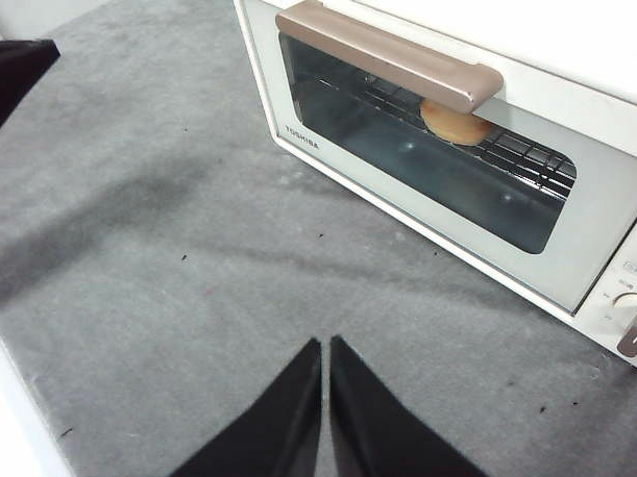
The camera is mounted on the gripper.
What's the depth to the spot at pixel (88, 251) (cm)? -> 43.8 cm
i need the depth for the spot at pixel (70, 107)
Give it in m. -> 0.574 m
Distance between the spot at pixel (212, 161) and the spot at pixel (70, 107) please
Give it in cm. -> 22.2 cm
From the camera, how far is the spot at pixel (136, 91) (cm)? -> 57.8 cm
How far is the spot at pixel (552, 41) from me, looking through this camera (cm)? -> 20.2 cm
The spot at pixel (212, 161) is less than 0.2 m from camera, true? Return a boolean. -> False
